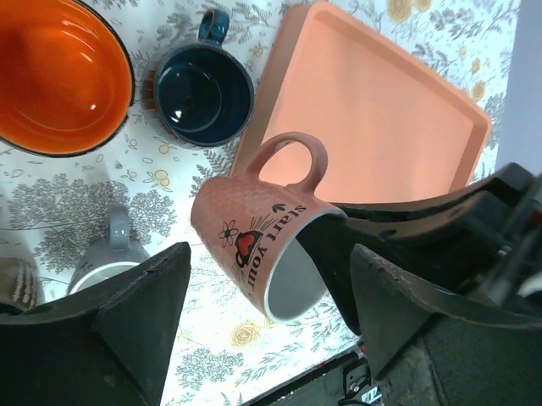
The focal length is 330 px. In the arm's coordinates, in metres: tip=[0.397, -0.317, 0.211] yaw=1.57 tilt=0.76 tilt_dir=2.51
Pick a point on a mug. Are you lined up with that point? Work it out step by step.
Mug: at (247, 219)
Spot straight below the gripper: (260, 243)
Gap right in the image ≈ 0.001 m
Gap up in the image ≈ 0.007 m
Image right, in the arm's axes = (cos(yaw), sin(yaw)) = (cos(1.57), sin(1.57)) = (0.001, 1.000)
Image up, in the arm's axes = (-sin(yaw), cos(yaw)) = (-1.000, 0.001)
Move = gap right · image right + gap up · image up = 0.001 · (0.001, 1.000) + 0.007 · (-1.000, 0.001) = (-0.007, 0.001) m
New position = tip + move = (0.397, -0.317) + (-0.007, 0.001) = (0.390, -0.316) m
Distance to move = √((-0.007)² + 0.001²) = 0.007 m
Lined up (within 0.02 m)? 0.007 < 0.02, so yes
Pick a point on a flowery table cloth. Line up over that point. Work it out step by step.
Flowery table cloth: at (230, 355)
Spot straight below the gripper: (260, 243)
Gap right in the image ≈ 0.057 m, ignoring height (the point only appears left of the landing spot because of the viewpoint)
Gap up in the image ≈ -0.228 m
Image right, in the arm's axes = (cos(yaw), sin(yaw)) = (cos(1.57), sin(1.57)) = (0.001, 1.000)
Image up, in the arm's axes = (-sin(yaw), cos(yaw)) = (-1.000, 0.001)
Move = gap right · image right + gap up · image up = 0.057 · (0.001, 1.000) + (-0.228) · (-1.000, 0.001) = (0.228, 0.057) m
New position = tip + move = (0.397, -0.317) + (0.228, 0.057) = (0.625, -0.260) m
Distance to move = √(0.228² + 0.057²) = 0.235 m
Already lined up (within 0.02 m)? 0.235 ≥ 0.02, so no
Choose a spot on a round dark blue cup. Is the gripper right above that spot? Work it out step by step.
Round dark blue cup: at (201, 86)
Spot straight below the gripper: (260, 243)
Gap right in the image ≈ 0.032 m, ignoring height (the point only appears left of the landing spot because of the viewpoint)
Gap up in the image ≈ 0.082 m
Image right, in the arm's axes = (cos(yaw), sin(yaw)) = (cos(1.57), sin(1.57)) = (0.001, 1.000)
Image up, in the arm's axes = (-sin(yaw), cos(yaw)) = (-1.000, 0.001)
Move = gap right · image right + gap up · image up = 0.032 · (0.001, 1.000) + 0.082 · (-1.000, 0.001) = (-0.082, 0.032) m
New position = tip + move = (0.397, -0.317) + (-0.082, 0.032) = (0.315, -0.285) m
Distance to move = √((-0.082)² + 0.032²) = 0.088 m
Lined up (within 0.02 m)? 0.088 ≥ 0.02, so no
